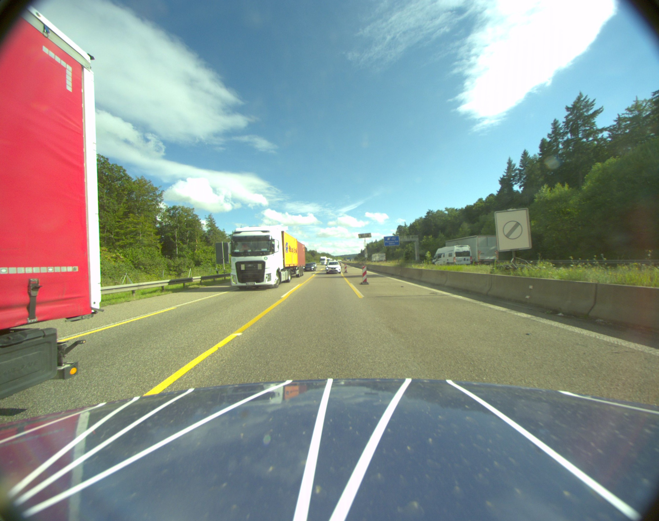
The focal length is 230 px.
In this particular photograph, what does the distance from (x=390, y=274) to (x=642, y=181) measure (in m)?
21.7

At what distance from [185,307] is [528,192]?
86888mm

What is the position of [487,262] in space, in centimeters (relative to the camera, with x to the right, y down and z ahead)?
(1873, -7, 2770)

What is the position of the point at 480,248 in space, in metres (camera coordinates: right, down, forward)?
(15.28, -1.54, 23.70)

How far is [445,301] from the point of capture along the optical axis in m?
8.63

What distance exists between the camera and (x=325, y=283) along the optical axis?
17.3 m

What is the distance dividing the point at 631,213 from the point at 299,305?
33.3 m

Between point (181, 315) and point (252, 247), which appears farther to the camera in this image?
point (252, 247)

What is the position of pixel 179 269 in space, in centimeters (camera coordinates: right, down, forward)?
(-1758, 76, 2691)

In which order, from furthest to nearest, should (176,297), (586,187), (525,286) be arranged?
1. (586,187)
2. (176,297)
3. (525,286)

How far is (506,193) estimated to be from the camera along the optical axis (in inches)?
3129

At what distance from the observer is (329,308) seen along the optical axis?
821cm

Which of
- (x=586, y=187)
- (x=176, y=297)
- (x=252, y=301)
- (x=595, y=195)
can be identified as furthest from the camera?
(x=586, y=187)

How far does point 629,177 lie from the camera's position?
20216 mm

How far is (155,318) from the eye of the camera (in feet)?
24.9

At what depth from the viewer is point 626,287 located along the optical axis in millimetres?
5160

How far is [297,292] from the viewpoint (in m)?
12.9

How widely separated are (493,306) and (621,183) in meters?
26.6

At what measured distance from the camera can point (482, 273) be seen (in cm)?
1075

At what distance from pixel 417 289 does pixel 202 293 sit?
40.2 feet

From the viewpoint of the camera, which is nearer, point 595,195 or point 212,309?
point 212,309

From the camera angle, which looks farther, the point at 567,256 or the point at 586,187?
the point at 567,256

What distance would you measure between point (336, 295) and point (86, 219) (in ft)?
30.9
